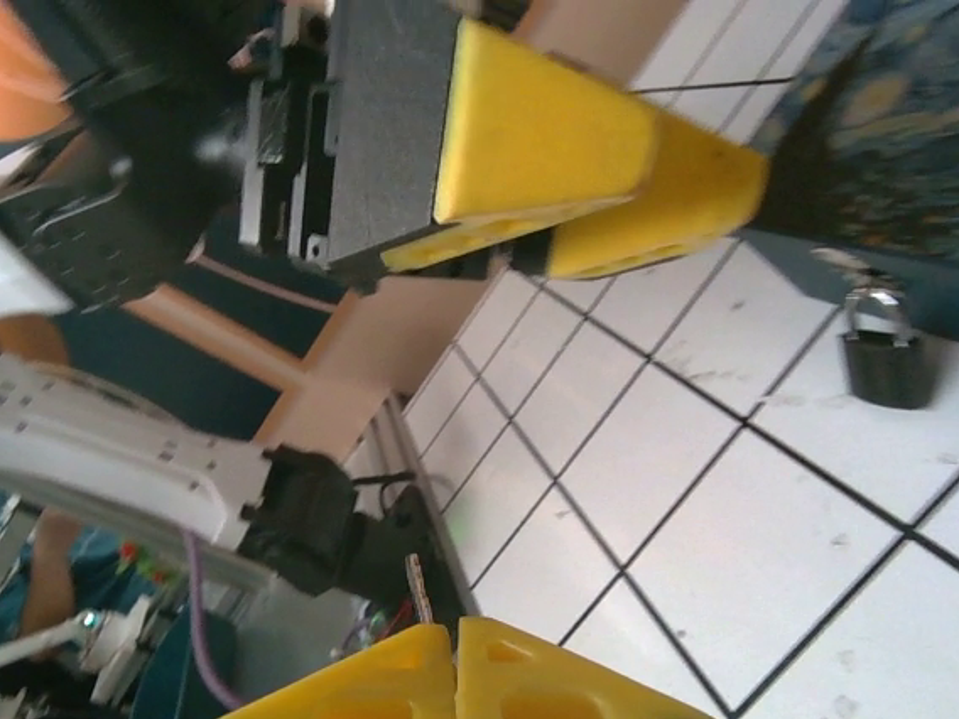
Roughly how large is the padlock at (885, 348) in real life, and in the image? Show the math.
Physical size ~ 5.0 cm
Endpoints: (875, 286), (895, 407)
Apparent size = sqrt((895 - 875)**2 + (407 - 286)**2) = 123 px
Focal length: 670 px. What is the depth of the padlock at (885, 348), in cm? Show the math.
Depth = focal length * physical size / apparent size = 670 * 5.0 / 123 = 27.2 cm
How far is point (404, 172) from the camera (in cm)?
12.8
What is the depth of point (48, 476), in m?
0.421
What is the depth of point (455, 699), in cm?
6.8
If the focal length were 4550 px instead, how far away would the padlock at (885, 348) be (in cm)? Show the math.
Depth = focal length * physical size / apparent size = 4550 * 5.0 / 123 = 185.0 cm
